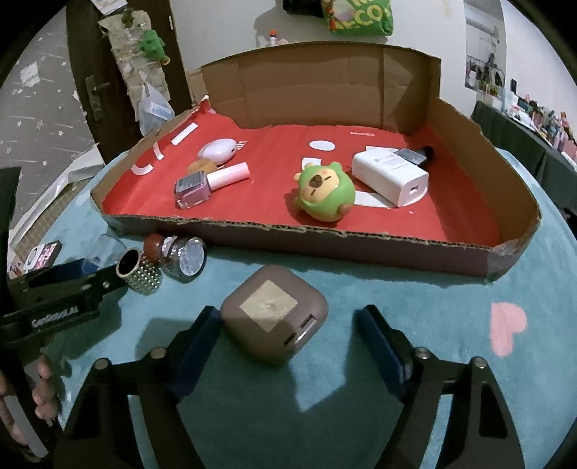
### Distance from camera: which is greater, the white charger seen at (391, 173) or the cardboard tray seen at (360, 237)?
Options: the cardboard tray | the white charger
the white charger

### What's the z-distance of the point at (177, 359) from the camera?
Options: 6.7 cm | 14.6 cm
6.7 cm

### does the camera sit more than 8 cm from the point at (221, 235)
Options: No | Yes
Yes

